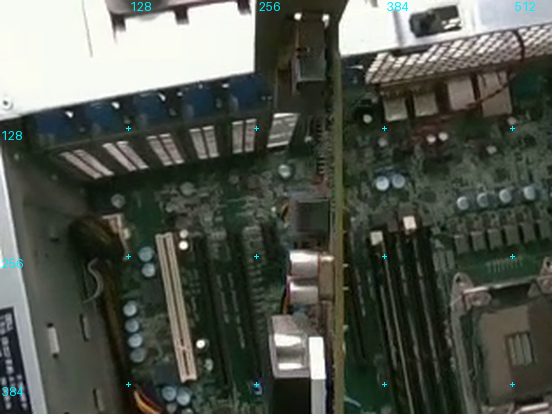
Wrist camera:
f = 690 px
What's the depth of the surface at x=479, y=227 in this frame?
41.8 cm.
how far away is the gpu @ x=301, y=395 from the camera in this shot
12.9 cm.
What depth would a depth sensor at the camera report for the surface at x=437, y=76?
39.0 cm.
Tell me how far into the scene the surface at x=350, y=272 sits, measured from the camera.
41.1 cm.
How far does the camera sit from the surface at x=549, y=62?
40.4 cm.
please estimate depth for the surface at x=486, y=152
42.3 cm.
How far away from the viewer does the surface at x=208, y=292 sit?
40.5 cm.
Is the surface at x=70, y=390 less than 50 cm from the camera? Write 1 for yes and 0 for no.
1
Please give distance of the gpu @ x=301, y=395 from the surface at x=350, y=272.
28.6 cm.
